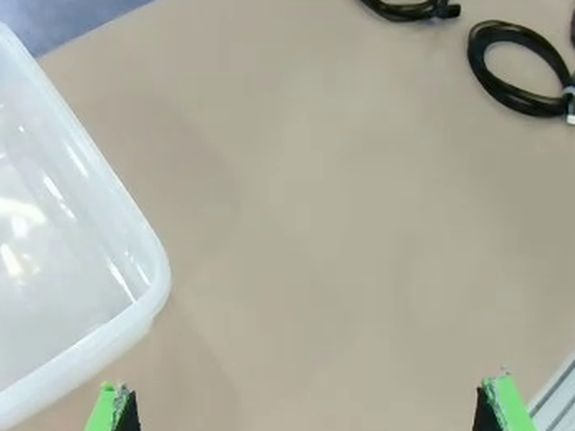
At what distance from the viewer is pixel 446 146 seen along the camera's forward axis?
62.7cm

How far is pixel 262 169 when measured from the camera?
22.95 inches

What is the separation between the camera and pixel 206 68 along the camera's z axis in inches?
25.03

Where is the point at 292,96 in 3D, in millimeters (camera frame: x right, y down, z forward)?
(5, -126, 632)

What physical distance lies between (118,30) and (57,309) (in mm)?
336

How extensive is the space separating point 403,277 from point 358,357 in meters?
0.090

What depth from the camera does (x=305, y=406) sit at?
476 millimetres

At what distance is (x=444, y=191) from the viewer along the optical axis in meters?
0.598

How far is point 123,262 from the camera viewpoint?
51.0 cm

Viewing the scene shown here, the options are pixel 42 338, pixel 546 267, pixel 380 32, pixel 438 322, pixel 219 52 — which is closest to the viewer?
pixel 42 338

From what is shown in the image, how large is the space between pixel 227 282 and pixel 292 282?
57mm

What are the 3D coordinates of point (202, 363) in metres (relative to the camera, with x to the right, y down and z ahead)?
(-0.070, 0.122, 0.482)

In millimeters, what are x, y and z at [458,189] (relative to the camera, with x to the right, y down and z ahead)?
(176, -27, 602)

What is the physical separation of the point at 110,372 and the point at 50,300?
0.262ft

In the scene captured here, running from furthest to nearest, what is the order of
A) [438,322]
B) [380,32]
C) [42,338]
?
[380,32] → [438,322] → [42,338]

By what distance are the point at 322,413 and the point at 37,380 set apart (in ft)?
0.766

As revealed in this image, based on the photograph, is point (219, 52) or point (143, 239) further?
point (219, 52)

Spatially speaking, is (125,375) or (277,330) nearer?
(125,375)

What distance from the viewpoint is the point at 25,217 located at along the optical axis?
51.1 centimetres

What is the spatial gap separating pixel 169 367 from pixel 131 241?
11.4 cm

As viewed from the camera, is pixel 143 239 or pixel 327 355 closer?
pixel 143 239

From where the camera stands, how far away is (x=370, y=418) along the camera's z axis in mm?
478

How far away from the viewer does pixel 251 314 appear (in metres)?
0.509
